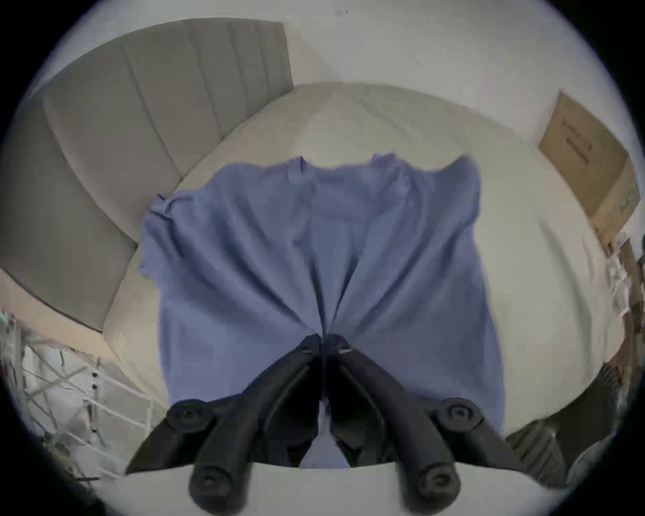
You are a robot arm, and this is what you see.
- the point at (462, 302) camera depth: 16.7 cm
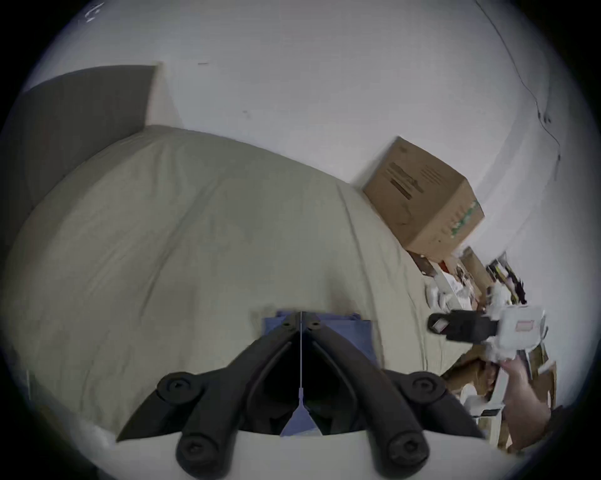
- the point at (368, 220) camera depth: 83.7 cm
